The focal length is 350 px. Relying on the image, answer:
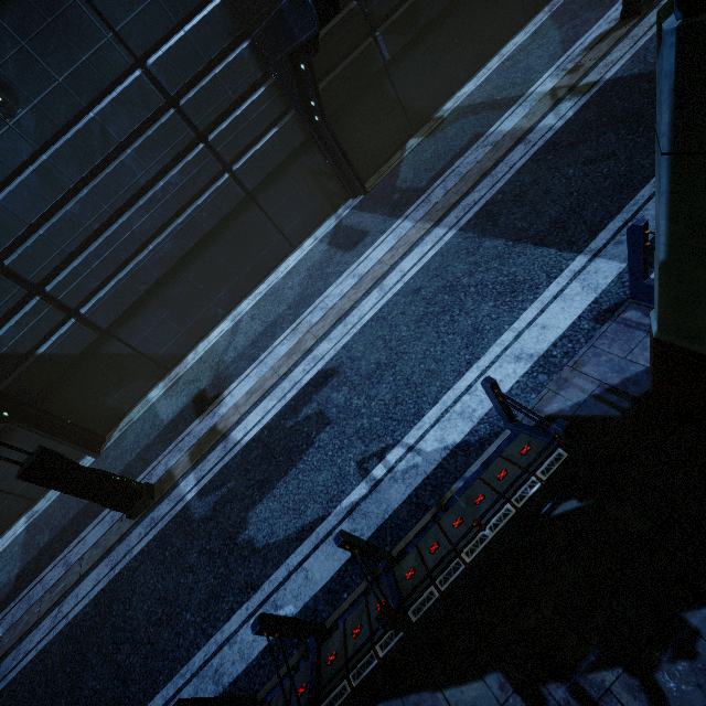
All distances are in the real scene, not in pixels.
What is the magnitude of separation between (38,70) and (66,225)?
328cm

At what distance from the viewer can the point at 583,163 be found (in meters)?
6.94

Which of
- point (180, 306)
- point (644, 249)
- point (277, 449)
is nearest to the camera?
point (644, 249)

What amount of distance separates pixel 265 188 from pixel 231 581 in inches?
410

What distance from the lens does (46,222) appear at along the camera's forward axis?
8.88 m

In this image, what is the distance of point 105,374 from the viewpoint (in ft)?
36.4

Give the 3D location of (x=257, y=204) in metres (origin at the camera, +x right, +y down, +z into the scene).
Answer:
(-3.07, -4.78, 11.38)

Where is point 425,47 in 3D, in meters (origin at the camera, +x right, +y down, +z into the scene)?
(2.39, -10.07, 11.66)

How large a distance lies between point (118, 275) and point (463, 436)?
33.7 ft

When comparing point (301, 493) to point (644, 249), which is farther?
point (301, 493)

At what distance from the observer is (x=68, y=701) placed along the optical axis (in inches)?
237

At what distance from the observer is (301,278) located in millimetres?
10727

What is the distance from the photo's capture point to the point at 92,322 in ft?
34.3

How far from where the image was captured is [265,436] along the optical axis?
7.31 meters

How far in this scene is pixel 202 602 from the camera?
18.7 feet

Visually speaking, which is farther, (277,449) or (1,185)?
(1,185)

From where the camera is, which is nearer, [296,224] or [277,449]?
[277,449]

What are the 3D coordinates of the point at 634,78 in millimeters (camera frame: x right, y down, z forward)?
(6094, -5927, 7633)

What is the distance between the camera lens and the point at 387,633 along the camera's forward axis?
3.42 m

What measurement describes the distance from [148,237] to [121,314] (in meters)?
2.44

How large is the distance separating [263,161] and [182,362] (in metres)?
6.90

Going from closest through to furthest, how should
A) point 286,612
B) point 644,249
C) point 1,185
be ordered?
point 644,249
point 286,612
point 1,185

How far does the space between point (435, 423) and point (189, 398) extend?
7610 mm
